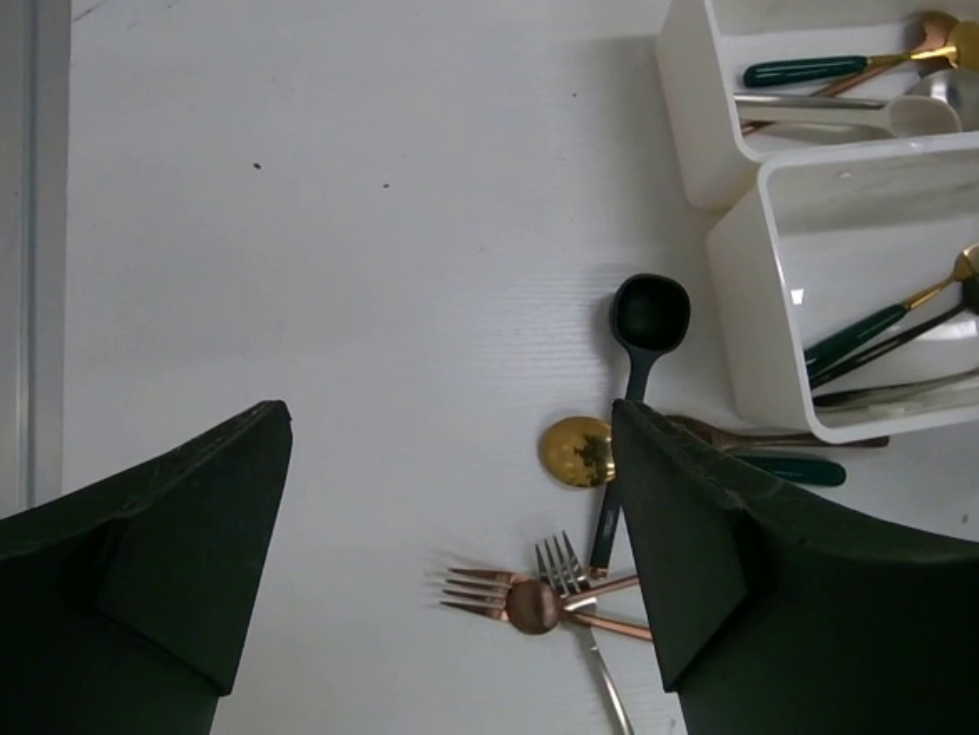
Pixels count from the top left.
Tool tip moves 0.93 in along its heading. Still short of the silver fork at (561, 568) afterwards?
yes
Current distance from fingertips to the teal handle at (780, 72)? I need it in inches.
approximately 15.7 in
Question for the scene: gripper goes 10 in ahead in its facing direction — is the black spoon at (651, 307) still beyond it?
no
